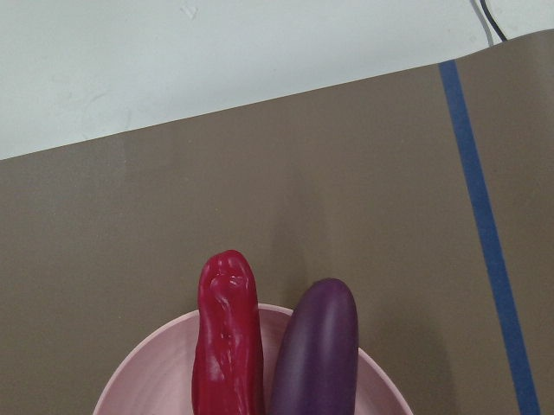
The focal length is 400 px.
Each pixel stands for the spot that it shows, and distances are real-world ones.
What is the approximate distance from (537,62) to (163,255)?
0.28m

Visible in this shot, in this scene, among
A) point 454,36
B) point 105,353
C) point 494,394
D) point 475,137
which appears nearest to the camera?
point 494,394

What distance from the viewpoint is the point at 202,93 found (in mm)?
404

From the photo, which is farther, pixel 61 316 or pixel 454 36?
pixel 454 36

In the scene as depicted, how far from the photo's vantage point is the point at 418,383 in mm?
235

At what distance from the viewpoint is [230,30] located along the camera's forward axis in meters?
0.41

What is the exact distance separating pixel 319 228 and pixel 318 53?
204 mm

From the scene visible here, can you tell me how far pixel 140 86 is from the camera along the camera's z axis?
1.381ft

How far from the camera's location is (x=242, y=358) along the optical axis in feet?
0.67

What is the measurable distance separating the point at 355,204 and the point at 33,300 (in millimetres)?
245

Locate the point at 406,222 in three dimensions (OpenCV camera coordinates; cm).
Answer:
(8.1, 0.8, 25.1)

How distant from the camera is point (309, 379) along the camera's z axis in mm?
183

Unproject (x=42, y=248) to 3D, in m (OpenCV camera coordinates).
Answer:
(-0.177, 0.030, 0.303)

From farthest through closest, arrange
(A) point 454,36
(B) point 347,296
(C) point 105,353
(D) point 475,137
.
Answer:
(A) point 454,36, (C) point 105,353, (D) point 475,137, (B) point 347,296

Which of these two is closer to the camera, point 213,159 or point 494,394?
point 494,394

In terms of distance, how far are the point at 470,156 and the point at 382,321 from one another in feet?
0.38

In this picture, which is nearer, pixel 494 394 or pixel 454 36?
pixel 494 394

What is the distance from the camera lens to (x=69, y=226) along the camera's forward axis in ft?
0.99

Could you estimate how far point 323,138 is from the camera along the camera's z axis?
10.69 inches

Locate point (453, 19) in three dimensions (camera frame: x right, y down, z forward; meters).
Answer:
(0.158, -0.171, 0.360)

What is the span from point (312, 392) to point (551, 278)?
15.5cm

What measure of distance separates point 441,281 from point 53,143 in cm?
40.5

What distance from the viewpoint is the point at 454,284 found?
239mm
